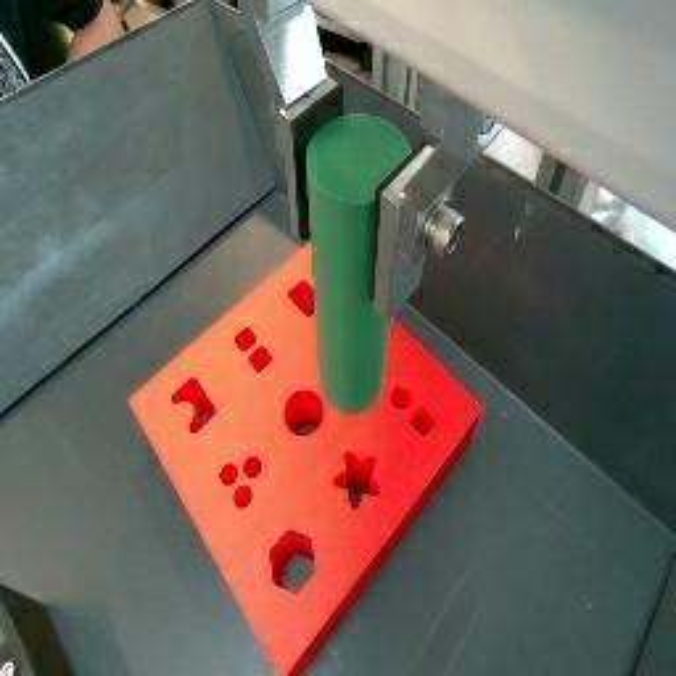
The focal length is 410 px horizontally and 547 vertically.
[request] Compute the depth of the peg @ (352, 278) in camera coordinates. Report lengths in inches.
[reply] 5.2 inches.
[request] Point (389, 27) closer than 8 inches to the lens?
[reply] Yes.
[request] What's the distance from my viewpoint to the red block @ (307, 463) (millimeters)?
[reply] 344 millimeters.
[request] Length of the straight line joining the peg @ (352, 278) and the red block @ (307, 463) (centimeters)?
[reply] 23.4 centimeters.
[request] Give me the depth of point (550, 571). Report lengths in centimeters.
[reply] 34.5 centimeters.
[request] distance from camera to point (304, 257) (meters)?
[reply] 0.454 meters.
